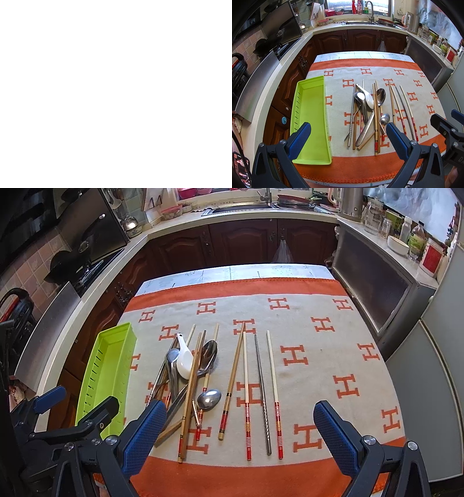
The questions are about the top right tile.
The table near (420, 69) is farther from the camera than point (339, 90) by 0.06 meters.
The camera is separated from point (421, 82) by 0.35 meters.
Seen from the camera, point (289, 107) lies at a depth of 0.42 meters.
